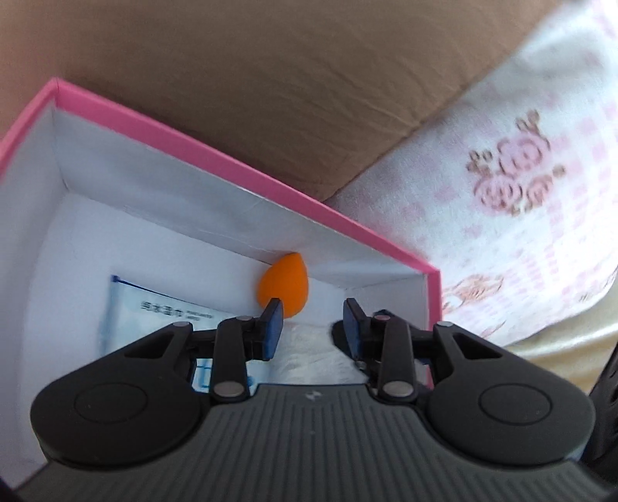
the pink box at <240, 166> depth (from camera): 5 in
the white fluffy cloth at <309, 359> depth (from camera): 9 in
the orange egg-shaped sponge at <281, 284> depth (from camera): 8 in
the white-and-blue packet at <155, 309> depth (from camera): 6 in
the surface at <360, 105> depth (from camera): 5 in
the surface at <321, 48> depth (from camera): 4 in
